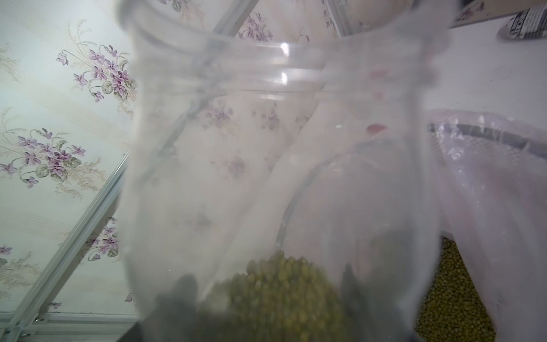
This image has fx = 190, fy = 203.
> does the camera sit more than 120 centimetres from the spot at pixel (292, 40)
nope
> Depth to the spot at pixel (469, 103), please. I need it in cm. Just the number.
40.6
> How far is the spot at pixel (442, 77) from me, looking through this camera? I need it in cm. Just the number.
46.8
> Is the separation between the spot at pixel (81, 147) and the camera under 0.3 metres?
nope
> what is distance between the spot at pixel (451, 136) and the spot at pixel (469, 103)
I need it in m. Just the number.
0.386
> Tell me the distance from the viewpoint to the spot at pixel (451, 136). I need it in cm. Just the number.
15.7
